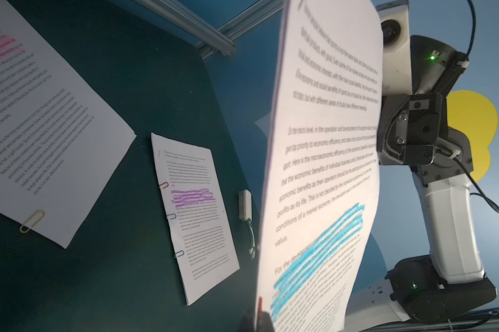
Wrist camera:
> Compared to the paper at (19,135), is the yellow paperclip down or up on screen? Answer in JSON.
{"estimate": "down"}
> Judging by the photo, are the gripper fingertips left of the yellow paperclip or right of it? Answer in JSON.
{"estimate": "right"}
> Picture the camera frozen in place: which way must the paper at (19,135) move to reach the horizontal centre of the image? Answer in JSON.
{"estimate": "right"}
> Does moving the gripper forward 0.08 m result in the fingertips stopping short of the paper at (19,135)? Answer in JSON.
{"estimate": true}
